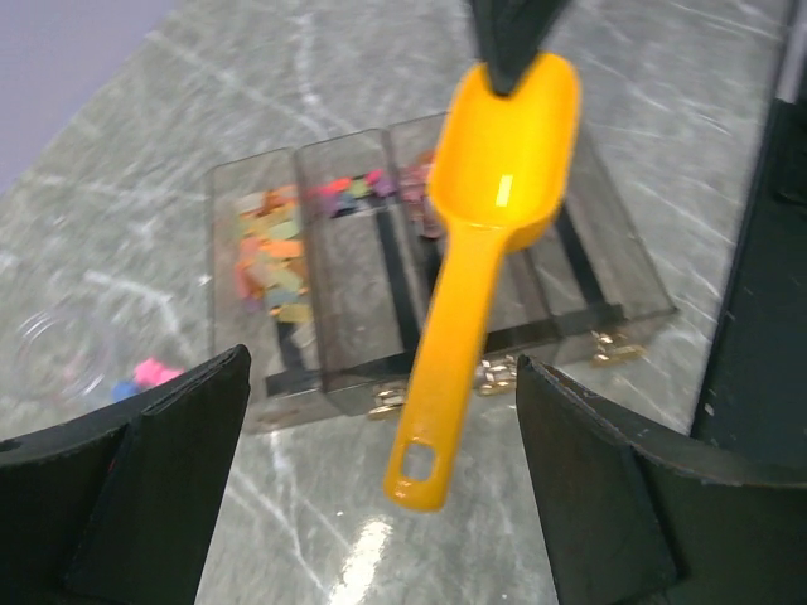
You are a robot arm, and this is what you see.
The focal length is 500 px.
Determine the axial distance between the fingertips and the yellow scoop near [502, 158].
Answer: ~13.4 cm
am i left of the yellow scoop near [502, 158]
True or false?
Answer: True
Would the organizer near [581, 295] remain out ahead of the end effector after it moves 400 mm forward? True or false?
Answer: False
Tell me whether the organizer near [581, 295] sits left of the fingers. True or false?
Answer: False
